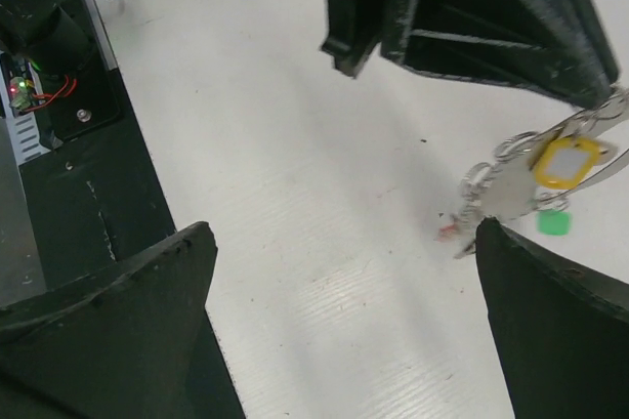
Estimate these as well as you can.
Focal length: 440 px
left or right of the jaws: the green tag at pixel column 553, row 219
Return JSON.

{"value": "right"}

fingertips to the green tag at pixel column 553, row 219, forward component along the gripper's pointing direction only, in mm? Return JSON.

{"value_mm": 148}

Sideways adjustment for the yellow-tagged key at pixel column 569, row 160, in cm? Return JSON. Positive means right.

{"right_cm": 10.1}

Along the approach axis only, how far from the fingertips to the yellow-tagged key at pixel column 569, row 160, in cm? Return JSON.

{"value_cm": 5.1}

